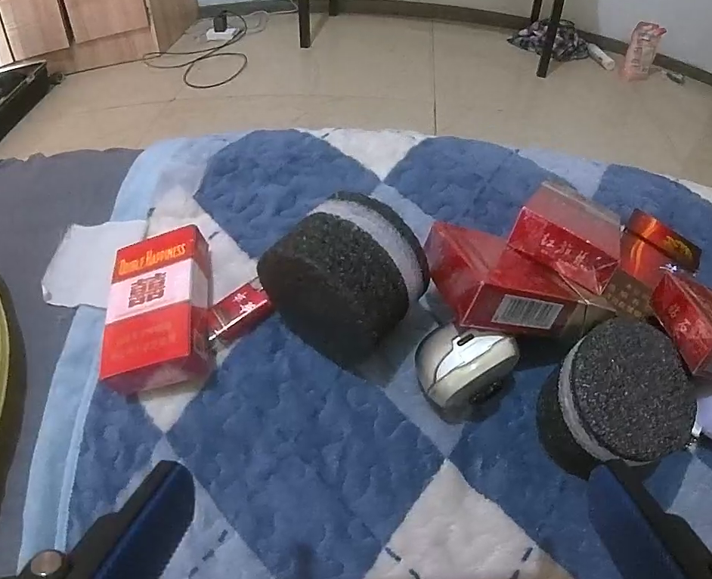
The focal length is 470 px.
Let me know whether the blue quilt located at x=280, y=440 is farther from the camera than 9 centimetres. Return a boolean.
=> True
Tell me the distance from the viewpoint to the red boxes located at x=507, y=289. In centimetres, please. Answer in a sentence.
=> The distance between the lens and the red boxes located at x=507, y=289 is 17.2 centimetres.
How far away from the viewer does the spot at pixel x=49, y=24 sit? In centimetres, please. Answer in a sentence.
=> The camera sees the spot at pixel x=49, y=24 at a depth of 130.5 centimetres.
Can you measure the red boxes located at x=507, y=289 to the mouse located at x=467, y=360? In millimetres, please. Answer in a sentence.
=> The actual distance between the red boxes located at x=507, y=289 and the mouse located at x=467, y=360 is close to 33 millimetres.
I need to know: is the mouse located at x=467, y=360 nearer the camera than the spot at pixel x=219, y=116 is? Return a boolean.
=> True
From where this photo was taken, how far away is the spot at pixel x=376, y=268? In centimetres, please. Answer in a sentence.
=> From where the picture was taken, the spot at pixel x=376, y=268 is about 18.5 centimetres away.
